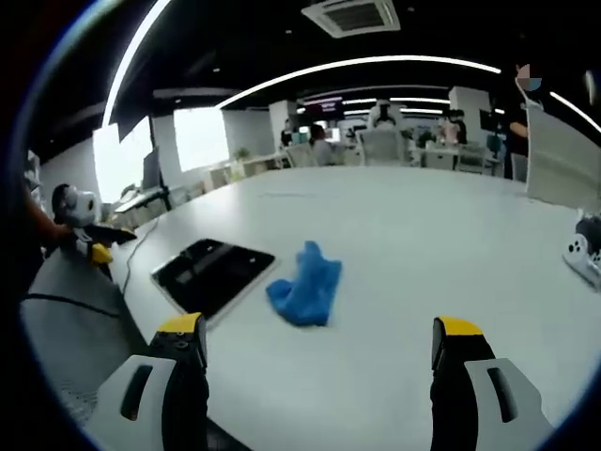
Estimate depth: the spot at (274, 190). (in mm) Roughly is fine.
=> About 771 millimeters.
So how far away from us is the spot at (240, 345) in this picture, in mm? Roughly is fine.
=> About 169 millimeters.
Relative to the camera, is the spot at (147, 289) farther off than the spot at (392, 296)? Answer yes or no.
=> Yes.
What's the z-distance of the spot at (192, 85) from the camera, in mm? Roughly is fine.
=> About 3095 millimeters.
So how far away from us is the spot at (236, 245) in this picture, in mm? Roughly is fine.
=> About 363 millimeters.
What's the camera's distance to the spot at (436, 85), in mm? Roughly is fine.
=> About 3590 millimeters.
